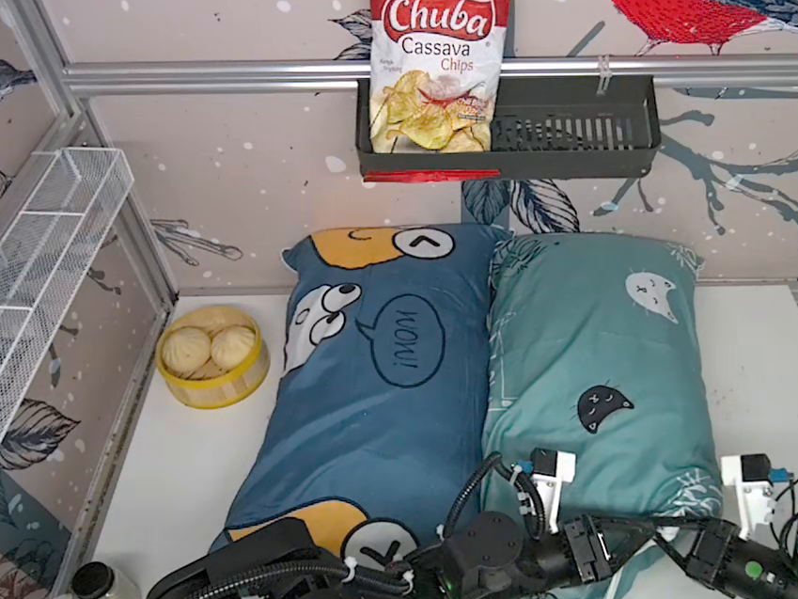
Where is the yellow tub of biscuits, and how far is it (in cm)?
(210, 357), 108.6 cm
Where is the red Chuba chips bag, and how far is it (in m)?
(441, 27), 0.842 m
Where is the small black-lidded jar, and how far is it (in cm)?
(95, 578), 79.8 cm
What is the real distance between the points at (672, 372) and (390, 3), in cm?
59.4
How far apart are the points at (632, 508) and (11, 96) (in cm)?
92.9
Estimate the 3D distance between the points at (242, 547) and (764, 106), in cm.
95.4
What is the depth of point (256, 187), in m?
1.125
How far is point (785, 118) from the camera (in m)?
1.032
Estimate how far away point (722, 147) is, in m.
1.082
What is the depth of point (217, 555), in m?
0.499
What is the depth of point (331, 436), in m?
0.874
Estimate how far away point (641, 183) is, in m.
1.134
